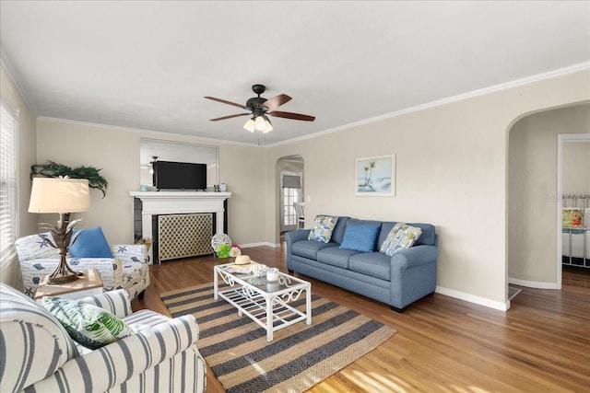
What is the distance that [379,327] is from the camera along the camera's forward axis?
106 inches

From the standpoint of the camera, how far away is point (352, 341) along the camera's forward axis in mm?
2428

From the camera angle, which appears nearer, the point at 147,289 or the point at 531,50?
the point at 531,50

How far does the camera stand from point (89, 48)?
2314 millimetres

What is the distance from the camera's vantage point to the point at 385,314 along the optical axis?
297 centimetres

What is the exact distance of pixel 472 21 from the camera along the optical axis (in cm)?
196

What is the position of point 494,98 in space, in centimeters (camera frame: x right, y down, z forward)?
(222, -110, 314)

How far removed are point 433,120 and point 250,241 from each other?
4596mm

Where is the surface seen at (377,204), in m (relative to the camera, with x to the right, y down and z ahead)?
(1.28, 0.13, 4.37)

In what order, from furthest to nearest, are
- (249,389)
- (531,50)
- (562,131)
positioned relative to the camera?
(562,131), (531,50), (249,389)

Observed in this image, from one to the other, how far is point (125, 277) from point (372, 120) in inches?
155

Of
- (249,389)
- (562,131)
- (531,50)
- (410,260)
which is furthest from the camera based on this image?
(562,131)

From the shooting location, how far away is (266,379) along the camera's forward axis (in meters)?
1.95

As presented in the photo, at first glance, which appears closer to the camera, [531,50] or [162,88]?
[531,50]

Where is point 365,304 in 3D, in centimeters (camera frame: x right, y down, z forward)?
(81, 124, 325)

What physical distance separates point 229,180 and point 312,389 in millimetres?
4970

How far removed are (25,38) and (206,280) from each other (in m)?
3.23

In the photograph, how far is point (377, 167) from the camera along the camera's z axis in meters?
4.36

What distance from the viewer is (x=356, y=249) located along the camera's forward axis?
3736mm

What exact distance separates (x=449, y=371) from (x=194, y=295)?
9.05ft

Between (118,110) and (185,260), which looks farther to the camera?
(185,260)

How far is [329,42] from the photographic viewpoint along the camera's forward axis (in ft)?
7.28

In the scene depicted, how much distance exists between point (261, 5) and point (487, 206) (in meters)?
3.08
